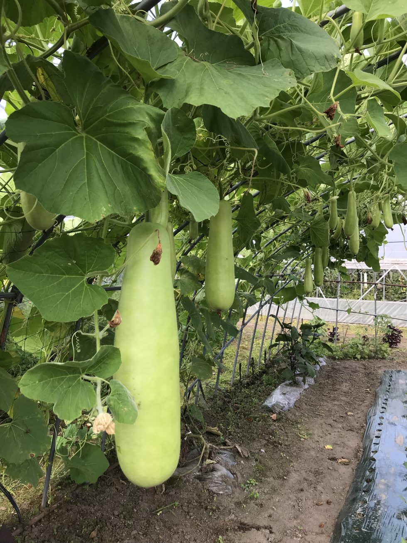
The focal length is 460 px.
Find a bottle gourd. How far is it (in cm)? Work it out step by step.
Location: (148, 359)
Endpoints: (146, 222), (150, 485)
Apparent span = sqrt((150 - 146)**2 + (485 - 222)**2) = 263 px
Actual span ~ 46.7 cm
Depth = focal length * actual span / apparent span = 460 * 46.7 / 263 = 81.7 cm
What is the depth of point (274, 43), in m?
1.035
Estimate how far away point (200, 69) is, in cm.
89.3
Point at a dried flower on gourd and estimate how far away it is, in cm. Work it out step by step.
Location: (157, 253)
Endpoints: (155, 265), (159, 232)
Apparent span = sqrt((159 - 155)**2 + (265 - 232)**2) = 33 px
Actual span ~ 6.0 cm
Depth = focal length * actual span / apparent span = 460 * 6.0 / 33 = 83.6 cm
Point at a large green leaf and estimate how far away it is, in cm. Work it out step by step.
Location: (89, 147)
Endpoints: (48, 101), (143, 210)
Apparent span = sqrt((143 - 48)**2 + (210 - 101)**2) = 145 px
Actual span ~ 25.4 cm
Depth = focal length * actual span / apparent span = 460 * 25.4 / 145 = 80.6 cm
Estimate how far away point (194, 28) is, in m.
0.947
